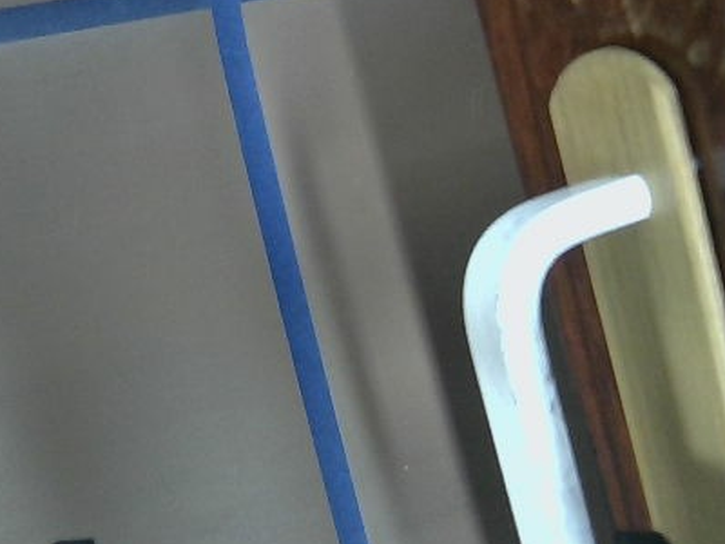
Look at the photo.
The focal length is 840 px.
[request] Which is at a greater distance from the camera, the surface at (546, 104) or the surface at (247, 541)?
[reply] the surface at (247, 541)
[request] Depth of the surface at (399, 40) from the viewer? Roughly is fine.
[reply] 29cm
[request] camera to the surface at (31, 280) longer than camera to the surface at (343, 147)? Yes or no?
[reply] no
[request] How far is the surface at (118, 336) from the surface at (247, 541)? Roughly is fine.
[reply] 8cm
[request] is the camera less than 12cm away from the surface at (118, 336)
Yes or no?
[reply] no
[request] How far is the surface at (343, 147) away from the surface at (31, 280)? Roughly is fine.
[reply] 11cm
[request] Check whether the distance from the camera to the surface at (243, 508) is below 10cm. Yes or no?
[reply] no
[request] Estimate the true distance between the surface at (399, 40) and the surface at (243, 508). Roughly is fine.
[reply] 17cm
